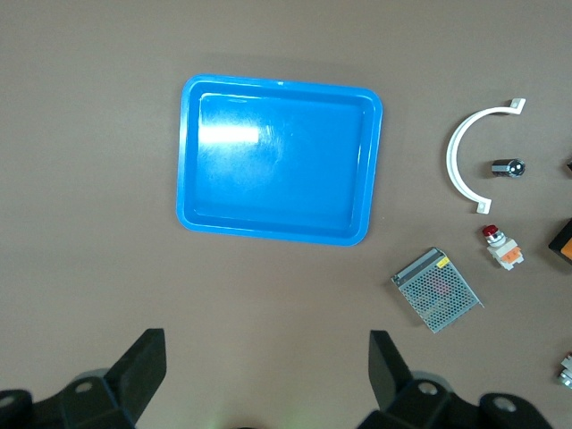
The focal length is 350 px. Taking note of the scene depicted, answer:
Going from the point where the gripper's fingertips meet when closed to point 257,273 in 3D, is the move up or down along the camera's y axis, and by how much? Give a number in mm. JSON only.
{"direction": "down", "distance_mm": 41}

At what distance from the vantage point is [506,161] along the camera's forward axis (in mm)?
571

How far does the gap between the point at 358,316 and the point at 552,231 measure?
1.248 feet

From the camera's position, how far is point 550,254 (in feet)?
2.046

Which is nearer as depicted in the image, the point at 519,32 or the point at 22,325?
the point at 519,32

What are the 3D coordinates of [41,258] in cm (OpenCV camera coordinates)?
(-46.9, 7.7, 65.1)

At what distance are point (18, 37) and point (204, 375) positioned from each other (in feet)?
2.279

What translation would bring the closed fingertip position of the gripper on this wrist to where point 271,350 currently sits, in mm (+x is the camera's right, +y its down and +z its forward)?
(-24, 193, 502)

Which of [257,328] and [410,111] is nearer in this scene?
[410,111]

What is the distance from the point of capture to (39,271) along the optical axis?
65.5 cm

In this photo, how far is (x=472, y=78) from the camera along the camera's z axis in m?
0.583

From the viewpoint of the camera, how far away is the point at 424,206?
0.618 meters

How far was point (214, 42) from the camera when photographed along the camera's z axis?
1.921 ft

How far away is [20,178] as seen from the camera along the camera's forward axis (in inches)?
24.77

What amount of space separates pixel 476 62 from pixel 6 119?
0.826 metres

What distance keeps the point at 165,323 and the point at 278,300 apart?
0.730 feet

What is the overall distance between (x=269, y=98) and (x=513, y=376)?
0.695m

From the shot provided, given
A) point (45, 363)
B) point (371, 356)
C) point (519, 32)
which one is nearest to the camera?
point (371, 356)

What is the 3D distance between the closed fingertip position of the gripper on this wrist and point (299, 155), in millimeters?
478

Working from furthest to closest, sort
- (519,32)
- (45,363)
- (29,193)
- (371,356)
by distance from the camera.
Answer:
1. (45,363)
2. (29,193)
3. (519,32)
4. (371,356)

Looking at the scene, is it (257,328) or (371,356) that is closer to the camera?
(371,356)

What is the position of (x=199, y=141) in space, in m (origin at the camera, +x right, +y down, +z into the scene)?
(-0.157, -0.135, 0.609)

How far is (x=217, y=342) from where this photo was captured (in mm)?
667

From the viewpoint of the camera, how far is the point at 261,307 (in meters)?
0.654

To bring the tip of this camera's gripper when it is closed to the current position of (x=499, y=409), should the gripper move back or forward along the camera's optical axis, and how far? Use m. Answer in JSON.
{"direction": "back", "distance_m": 0.071}

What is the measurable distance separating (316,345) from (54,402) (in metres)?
0.602

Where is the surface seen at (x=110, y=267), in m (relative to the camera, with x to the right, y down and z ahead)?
(-0.337, 0.093, 0.650)
